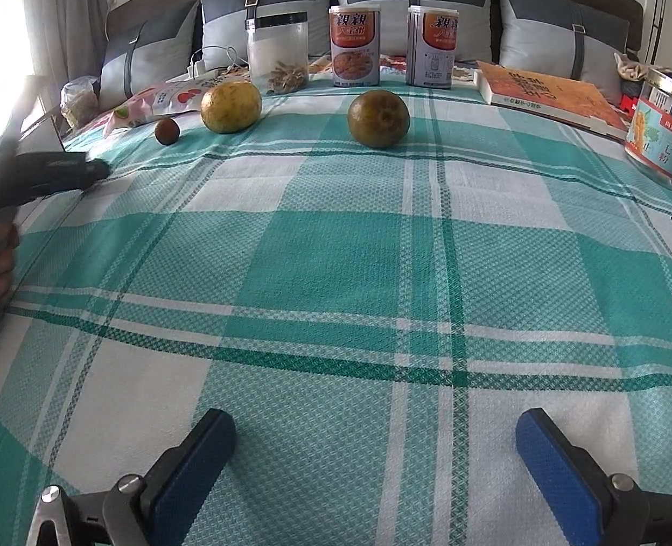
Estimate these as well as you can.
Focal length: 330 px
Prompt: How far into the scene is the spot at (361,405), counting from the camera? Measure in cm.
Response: Around 10.8 cm.

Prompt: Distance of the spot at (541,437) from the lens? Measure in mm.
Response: 76 mm, roughly.

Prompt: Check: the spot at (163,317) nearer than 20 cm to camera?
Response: Yes.

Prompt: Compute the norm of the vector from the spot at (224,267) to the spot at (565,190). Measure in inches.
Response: About 9.2 in.

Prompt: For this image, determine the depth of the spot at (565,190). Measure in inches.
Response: Depth: 7.7 in.

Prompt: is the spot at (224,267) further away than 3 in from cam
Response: Yes.

